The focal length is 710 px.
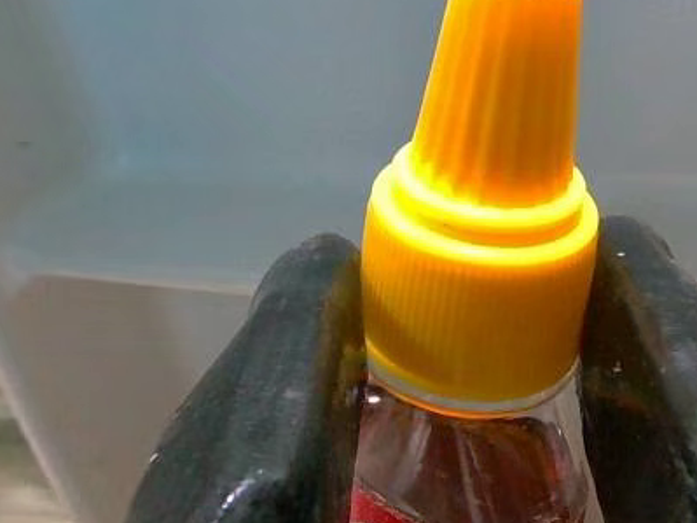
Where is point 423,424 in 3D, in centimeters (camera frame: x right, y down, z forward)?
(0.9, 2.0, 8.7)

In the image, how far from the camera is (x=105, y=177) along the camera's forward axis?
0.996ft

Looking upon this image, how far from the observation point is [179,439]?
0.215ft

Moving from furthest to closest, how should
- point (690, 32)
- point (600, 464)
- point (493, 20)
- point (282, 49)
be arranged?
point (282, 49) → point (690, 32) → point (600, 464) → point (493, 20)

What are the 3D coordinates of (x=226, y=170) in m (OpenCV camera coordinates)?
(-0.049, -0.037, 0.291)

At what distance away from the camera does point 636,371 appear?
7.0cm

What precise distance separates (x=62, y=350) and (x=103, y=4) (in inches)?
5.74

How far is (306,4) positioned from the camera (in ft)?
0.786

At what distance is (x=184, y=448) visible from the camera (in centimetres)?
6.4

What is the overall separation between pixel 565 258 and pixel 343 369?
2.6 centimetres

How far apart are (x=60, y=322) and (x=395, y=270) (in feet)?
0.863

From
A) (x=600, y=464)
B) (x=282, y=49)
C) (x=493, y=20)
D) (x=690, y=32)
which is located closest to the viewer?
(x=493, y=20)

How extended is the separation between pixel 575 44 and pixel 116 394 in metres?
0.323

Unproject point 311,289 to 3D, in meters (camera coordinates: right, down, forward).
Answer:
(-0.004, 0.003, 0.078)

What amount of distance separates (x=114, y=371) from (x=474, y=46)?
310 millimetres

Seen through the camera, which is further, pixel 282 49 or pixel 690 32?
pixel 282 49

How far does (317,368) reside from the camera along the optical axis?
6.8 cm

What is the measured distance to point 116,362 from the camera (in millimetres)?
340

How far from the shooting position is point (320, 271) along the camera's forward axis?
82mm

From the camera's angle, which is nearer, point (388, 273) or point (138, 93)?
point (388, 273)

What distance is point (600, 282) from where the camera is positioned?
3.19 inches
